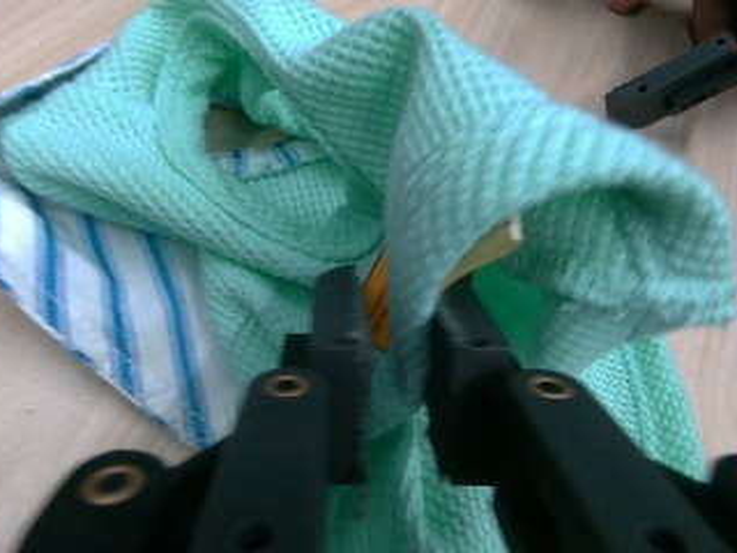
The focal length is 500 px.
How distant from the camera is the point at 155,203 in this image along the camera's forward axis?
0.116 metres

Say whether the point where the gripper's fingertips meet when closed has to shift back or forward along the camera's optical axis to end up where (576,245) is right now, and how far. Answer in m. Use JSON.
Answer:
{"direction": "back", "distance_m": 0.023}

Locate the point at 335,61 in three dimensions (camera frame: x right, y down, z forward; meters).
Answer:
(-0.007, -0.043, 0.099)

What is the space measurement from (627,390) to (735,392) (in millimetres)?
48

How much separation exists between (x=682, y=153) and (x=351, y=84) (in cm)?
17.5

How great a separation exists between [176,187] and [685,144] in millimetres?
207

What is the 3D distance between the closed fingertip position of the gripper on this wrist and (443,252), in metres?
0.035

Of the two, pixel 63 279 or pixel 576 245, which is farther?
pixel 63 279

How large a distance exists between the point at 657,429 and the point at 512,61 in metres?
0.155

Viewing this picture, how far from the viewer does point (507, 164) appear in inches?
2.98

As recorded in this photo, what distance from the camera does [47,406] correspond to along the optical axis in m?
0.109

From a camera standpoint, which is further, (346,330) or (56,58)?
(56,58)

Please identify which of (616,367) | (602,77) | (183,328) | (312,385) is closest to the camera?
(312,385)

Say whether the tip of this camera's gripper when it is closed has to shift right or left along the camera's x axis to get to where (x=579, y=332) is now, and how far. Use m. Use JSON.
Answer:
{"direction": "right", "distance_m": 0.035}

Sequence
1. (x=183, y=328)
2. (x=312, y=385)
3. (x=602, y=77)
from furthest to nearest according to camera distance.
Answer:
(x=602, y=77) → (x=183, y=328) → (x=312, y=385)

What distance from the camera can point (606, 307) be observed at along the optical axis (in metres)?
0.090

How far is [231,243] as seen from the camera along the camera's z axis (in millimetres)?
112

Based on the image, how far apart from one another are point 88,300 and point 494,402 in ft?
0.319

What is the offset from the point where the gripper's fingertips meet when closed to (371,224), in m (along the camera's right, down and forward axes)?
(-0.004, -0.020, 0.022)

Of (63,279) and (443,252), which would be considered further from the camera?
(63,279)

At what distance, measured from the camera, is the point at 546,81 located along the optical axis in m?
0.213

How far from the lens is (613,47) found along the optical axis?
23.8cm

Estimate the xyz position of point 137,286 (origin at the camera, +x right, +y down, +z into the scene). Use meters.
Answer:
(-0.059, 0.003, 0.123)

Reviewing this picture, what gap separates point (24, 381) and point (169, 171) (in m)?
0.059

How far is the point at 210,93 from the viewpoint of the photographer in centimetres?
14.3

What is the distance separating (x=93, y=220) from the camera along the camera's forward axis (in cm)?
12.6

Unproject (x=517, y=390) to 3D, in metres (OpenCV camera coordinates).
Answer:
(0.020, 0.016, 0.069)
